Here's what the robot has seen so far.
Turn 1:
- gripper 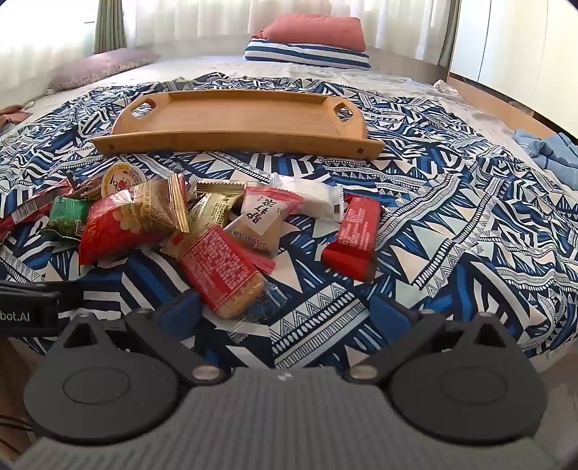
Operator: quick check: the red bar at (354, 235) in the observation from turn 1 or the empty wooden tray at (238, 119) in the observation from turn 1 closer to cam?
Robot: The red bar.
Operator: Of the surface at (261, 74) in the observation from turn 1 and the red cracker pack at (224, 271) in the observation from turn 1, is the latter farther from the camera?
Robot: No.
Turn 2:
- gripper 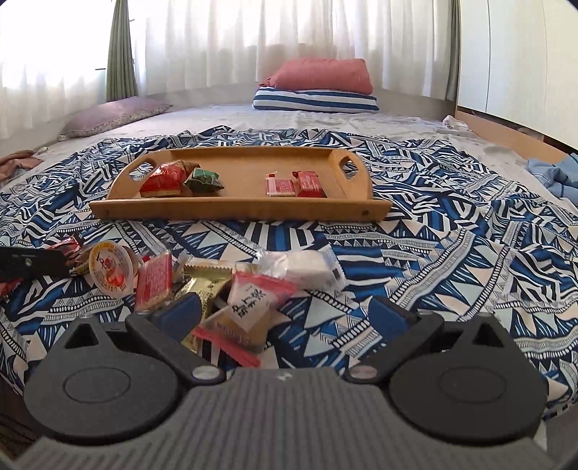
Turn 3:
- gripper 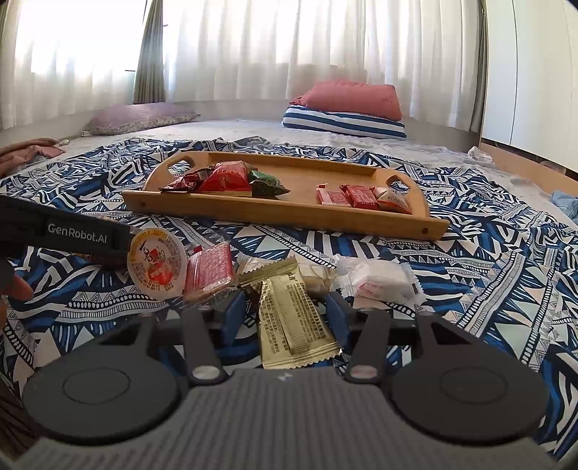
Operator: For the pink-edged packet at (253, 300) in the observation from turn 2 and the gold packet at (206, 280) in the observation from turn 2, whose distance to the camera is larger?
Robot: The gold packet.
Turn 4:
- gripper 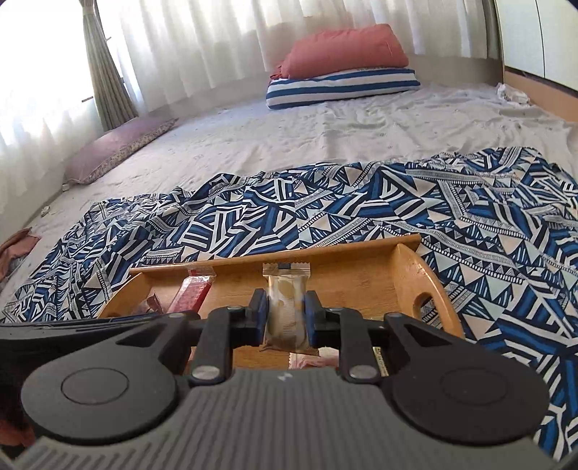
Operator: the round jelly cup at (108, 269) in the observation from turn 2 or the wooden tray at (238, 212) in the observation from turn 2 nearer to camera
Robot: The round jelly cup.
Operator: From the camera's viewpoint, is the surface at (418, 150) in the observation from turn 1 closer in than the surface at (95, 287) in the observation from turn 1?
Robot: No.
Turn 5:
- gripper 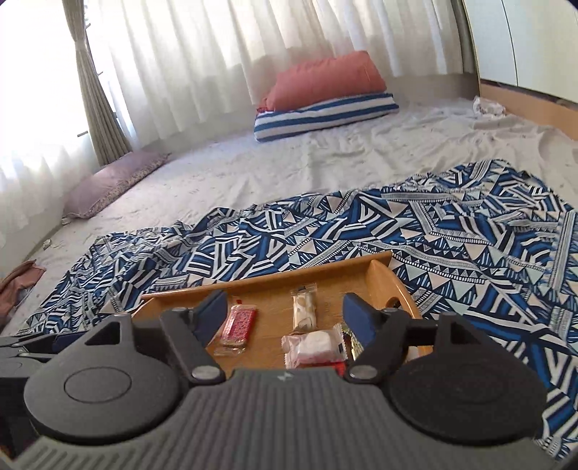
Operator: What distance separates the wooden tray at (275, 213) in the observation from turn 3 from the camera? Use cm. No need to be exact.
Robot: 28 centimetres.
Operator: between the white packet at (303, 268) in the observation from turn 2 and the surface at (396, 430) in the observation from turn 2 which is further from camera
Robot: The white packet at (303, 268) in the observation from turn 2.
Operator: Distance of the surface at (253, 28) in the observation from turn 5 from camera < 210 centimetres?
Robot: Yes.
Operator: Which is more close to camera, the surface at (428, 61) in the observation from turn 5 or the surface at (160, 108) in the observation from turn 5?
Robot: The surface at (428, 61) in the observation from turn 5.
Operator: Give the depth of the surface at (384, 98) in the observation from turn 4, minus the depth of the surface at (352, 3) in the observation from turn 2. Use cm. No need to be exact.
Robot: -34 centimetres.
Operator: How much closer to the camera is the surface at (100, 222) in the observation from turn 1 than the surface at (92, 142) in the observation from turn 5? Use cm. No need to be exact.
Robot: 115 centimetres.
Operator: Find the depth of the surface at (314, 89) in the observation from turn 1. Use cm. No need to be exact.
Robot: 62 centimetres.
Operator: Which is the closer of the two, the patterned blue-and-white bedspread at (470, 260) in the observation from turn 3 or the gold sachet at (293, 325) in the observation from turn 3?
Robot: The gold sachet.
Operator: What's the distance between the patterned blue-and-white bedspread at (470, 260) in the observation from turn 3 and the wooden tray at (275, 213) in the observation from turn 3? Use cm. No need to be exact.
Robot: 21 centimetres.
